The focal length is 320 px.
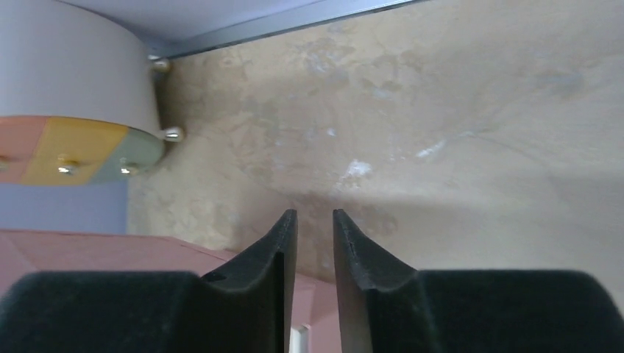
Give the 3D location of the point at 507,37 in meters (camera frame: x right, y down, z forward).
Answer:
(0.130, -0.099, 0.217)

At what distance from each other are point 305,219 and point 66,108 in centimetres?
29.8

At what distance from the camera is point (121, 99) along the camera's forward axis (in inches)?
16.02

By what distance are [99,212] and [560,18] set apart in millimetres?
797

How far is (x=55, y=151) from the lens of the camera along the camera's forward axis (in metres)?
0.401

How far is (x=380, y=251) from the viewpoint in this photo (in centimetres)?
9.2

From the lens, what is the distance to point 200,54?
0.468m

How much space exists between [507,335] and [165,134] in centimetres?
51.7

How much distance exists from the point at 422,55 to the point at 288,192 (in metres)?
0.190

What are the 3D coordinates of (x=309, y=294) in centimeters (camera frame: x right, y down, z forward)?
(-0.8, 9.8, 27.8)

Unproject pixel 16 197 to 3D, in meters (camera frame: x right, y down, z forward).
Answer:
(-0.545, 0.028, 0.571)

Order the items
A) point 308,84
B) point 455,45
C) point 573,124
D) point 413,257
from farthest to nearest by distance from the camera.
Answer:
1. point 308,84
2. point 413,257
3. point 455,45
4. point 573,124

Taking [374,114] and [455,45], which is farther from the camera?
[374,114]

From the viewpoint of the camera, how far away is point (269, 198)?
0.375 m

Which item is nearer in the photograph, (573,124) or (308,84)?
(573,124)

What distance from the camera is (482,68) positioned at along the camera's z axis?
22.7 centimetres

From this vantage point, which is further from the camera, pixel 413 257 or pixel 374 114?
pixel 374 114

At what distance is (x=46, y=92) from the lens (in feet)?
1.153

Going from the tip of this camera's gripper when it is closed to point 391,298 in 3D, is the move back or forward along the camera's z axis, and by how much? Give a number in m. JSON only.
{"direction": "back", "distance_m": 0.110}

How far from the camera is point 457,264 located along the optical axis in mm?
241

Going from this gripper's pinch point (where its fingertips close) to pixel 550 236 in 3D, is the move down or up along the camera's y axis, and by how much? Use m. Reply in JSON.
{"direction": "down", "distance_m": 0.020}

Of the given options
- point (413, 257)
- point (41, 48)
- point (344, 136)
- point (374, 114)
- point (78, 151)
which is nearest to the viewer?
point (413, 257)

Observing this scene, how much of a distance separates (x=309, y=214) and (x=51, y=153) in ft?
1.136

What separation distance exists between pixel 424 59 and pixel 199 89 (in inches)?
13.38

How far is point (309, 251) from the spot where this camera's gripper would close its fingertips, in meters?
0.195

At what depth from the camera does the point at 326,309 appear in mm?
257

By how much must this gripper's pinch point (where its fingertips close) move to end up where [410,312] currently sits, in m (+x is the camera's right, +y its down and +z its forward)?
(0.011, -0.001, -0.116)
